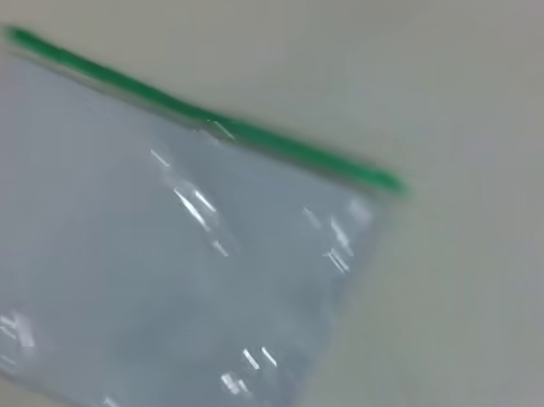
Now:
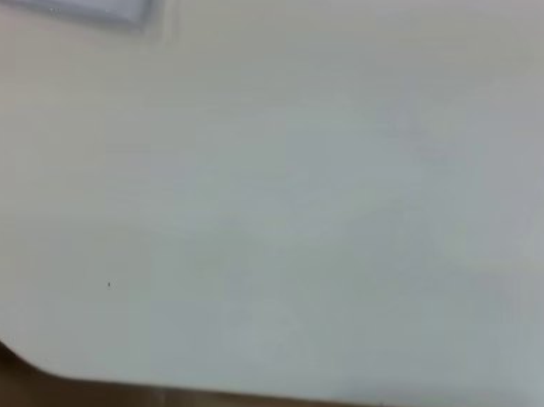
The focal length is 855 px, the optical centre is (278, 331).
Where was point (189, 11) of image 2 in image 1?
out of view
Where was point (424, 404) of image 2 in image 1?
out of view
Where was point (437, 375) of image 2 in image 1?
out of view
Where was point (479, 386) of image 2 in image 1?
out of view
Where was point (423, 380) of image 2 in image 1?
out of view
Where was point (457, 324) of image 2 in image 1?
out of view
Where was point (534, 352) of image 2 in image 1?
out of view
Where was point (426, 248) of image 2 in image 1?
out of view
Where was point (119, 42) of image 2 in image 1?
out of view
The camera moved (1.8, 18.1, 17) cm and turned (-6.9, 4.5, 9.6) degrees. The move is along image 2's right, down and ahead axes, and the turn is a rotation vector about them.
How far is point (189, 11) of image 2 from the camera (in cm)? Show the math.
In image 1: out of view, so can't triangulate
Depth ~ 41.7 cm
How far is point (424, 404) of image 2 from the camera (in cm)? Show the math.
In image 1: out of view, so can't triangulate
Depth ~ 41.4 cm
